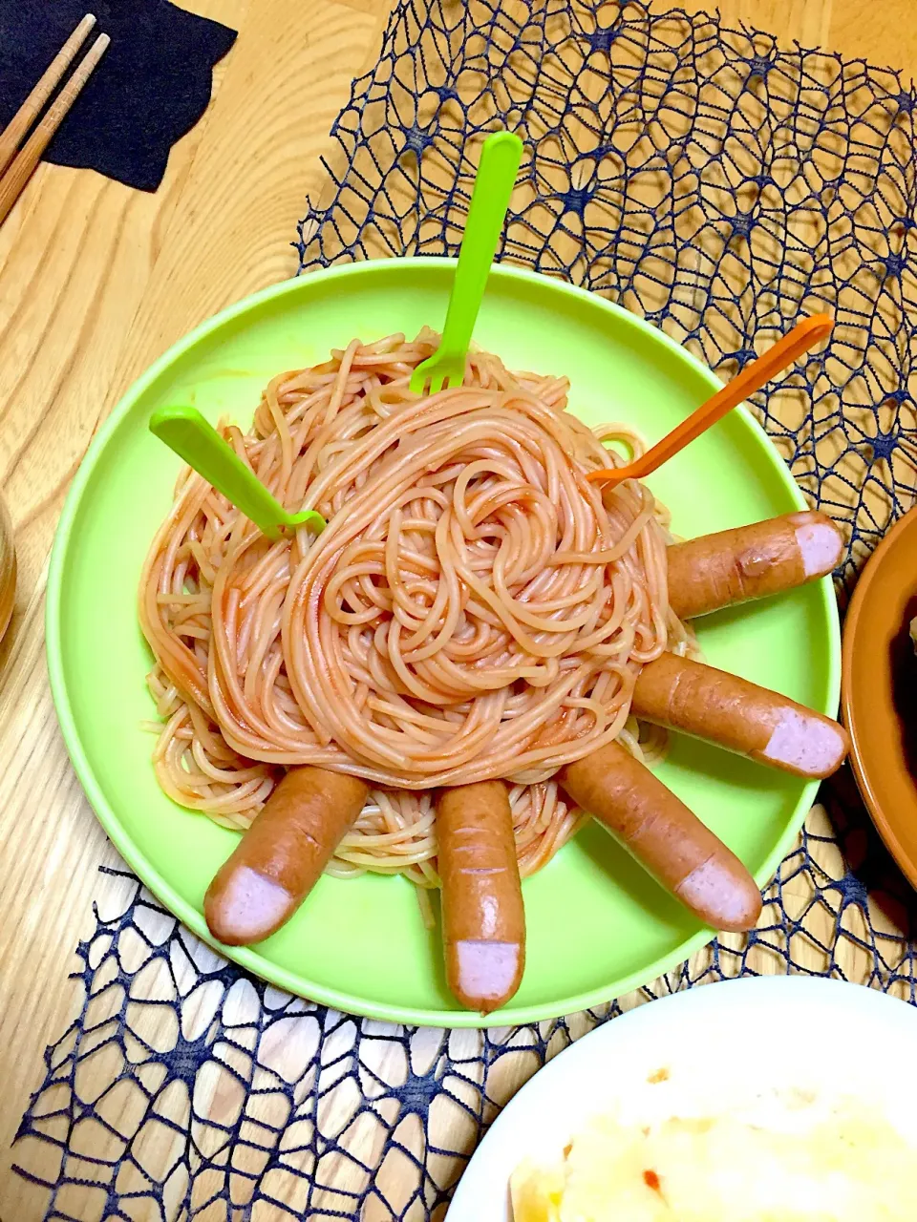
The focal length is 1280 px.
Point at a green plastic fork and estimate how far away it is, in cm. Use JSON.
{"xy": [472, 262], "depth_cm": 35.5}
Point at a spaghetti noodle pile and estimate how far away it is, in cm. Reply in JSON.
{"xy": [404, 601], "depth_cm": 37.7}
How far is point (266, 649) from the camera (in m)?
0.382
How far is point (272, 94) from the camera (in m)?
0.469
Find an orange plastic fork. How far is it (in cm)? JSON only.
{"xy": [723, 400], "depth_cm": 34.3}
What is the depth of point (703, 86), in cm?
49.3
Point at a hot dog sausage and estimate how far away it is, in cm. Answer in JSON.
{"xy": [480, 895], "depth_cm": 34.8}
